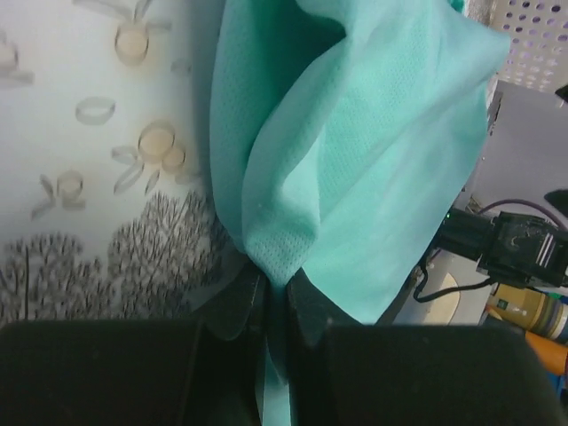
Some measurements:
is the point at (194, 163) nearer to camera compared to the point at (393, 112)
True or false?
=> True
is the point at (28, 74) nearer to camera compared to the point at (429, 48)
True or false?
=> True
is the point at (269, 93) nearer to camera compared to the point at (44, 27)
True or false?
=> False
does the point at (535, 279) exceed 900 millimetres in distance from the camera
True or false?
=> False
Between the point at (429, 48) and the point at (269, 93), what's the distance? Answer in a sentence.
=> The segment joining the point at (429, 48) and the point at (269, 93) has a length of 68 millimetres.
